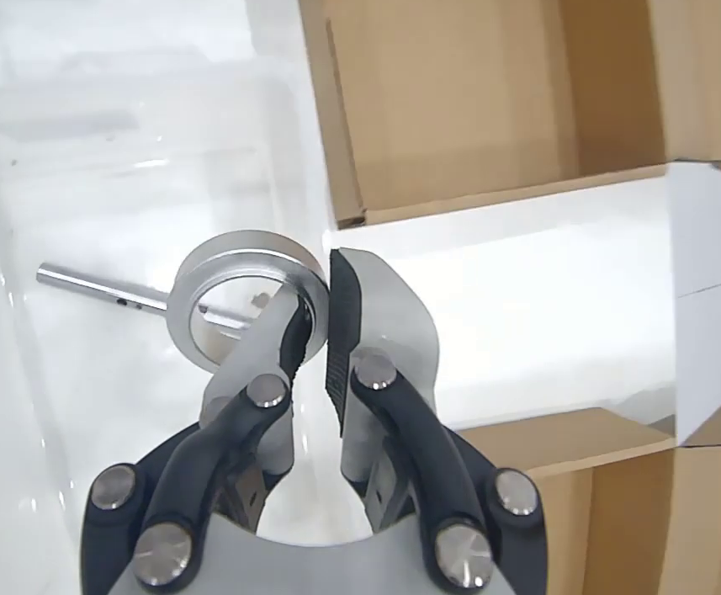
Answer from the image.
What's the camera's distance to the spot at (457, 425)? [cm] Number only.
33.6

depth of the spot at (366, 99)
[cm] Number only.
28.2

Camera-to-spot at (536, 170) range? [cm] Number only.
32.9

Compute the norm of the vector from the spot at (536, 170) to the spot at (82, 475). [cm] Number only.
39.4

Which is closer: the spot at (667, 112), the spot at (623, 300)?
spot at (667, 112)

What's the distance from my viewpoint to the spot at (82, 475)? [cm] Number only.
25.7

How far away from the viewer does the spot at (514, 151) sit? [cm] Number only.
32.1

